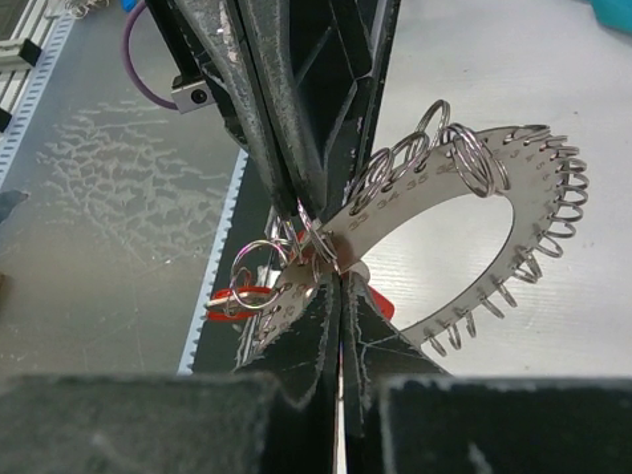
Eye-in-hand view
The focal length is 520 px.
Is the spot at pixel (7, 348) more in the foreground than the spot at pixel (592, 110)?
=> No.
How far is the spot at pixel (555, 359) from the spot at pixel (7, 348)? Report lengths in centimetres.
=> About 52.9 centimeters.
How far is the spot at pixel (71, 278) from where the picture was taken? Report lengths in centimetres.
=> About 56.0 centimeters.
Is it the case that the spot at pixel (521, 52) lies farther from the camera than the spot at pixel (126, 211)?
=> No.
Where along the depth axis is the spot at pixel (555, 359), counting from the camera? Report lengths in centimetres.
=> About 35.9 centimeters.
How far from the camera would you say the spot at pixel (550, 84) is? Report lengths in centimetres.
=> About 43.4 centimeters.
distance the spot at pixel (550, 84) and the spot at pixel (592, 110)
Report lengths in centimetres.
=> About 4.5 centimeters.
